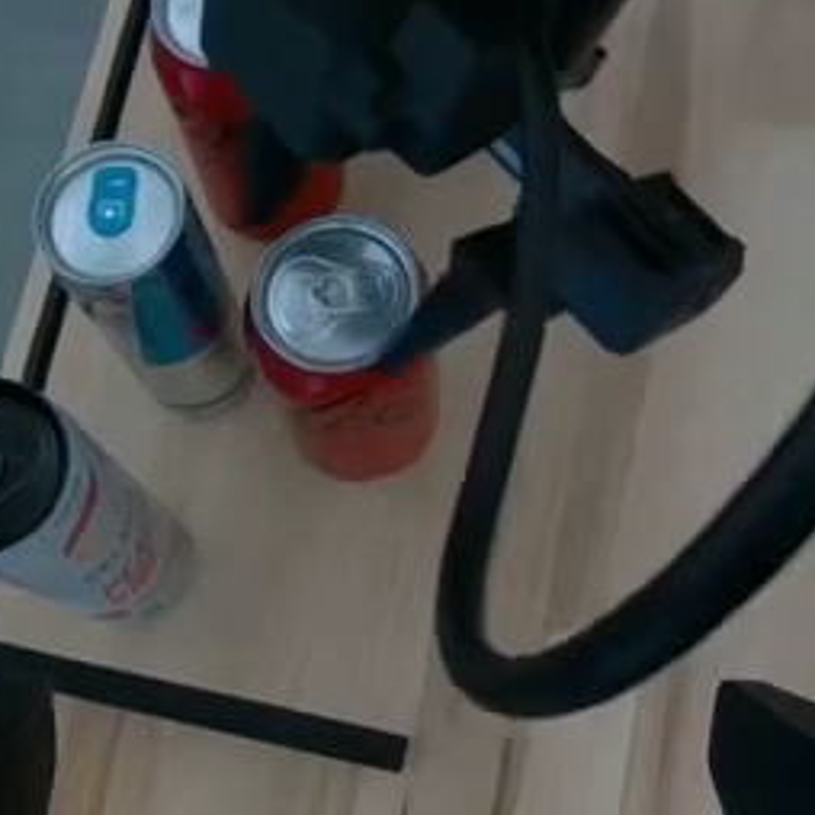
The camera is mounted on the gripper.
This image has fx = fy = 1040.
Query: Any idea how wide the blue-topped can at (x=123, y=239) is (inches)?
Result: Approximately 1.9 in.
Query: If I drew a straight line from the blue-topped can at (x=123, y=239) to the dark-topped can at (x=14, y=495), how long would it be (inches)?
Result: My estimate is 3.8 in.
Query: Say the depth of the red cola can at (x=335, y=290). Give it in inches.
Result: Depth: 13.1 in.
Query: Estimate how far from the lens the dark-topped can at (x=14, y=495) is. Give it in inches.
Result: 11.8 in.
